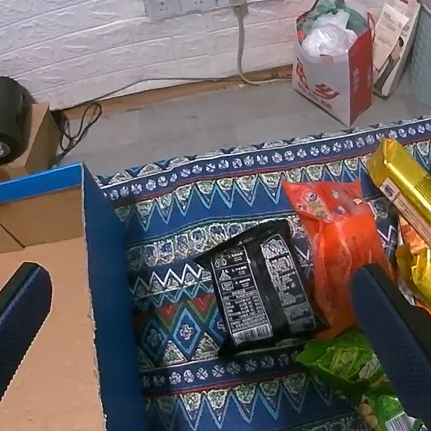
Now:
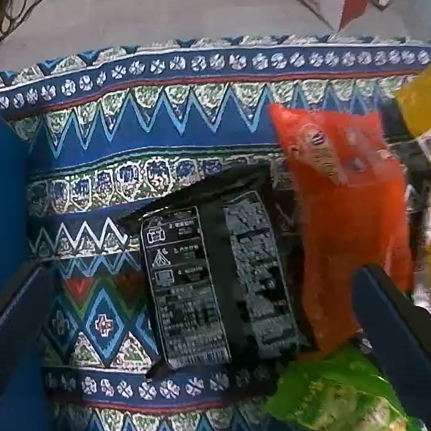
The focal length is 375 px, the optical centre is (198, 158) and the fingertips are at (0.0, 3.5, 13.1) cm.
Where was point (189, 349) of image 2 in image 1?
[245, 326]
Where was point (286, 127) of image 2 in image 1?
[293, 193]
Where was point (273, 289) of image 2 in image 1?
[294, 287]
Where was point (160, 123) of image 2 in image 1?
[216, 202]
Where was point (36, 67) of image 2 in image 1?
[125, 172]
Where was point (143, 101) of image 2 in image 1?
[203, 190]
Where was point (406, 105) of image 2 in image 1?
[371, 168]
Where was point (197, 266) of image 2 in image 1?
[246, 278]
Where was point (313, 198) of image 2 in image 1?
[316, 236]
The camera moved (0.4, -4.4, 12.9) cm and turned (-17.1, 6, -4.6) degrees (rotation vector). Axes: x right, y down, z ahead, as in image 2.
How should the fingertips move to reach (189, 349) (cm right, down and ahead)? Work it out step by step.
In image 1: (245, 326)
Lens distortion: large, but it mostly cancels out here
Corrected for the turn = (245, 326) rotated by (17.1, -6, 4.6) degrees = (195, 205)
Disparity in y = 205 - 349 = -144 px
Pixels from centre = 205 - 158 = 47 px
Depth = (focal length × move down - pixels from centre × move ahead) / disparity = (375 × (-4.4) - 47 × 12.9) / (-144) = (-1650 - 606.3) / (-144) = -2256.3 / (-144) = 15.7 cm
Right of the camera ≈ -0.4 cm
Down from the camera ≈ 8.8 cm
From the fingertips = (right, down, depth) - fingertips = (-0.4, 8.8, 15.7) - (0.0, 3.5, 13.1) = (-0.4, 5.3, 2.6) cm
If I closed now, would that point be between the fingertips? no
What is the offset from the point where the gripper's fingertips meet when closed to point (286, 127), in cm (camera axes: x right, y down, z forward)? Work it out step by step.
In image 1: (293, 193)
Lens distortion: too large to triangulate
Depth by eye ≈ 19.5 cm
Right of the camera = (x - centre x) × depth / focal length = (286 - 198) × 19.5 / 375 = 4.6 cm
Down from the camera = (y - centre y) × depth / focal length = (127 - 158) × 19.5 / 375 = -1.6 cm
From the fingertips = (right, down, depth) - fingertips = (4.6, -1.6, 19.5) - (0.0, 3.5, 13.1) = (4.6, -5.1, 6.4) cm
If I closed now, would that point be between the fingertips? no
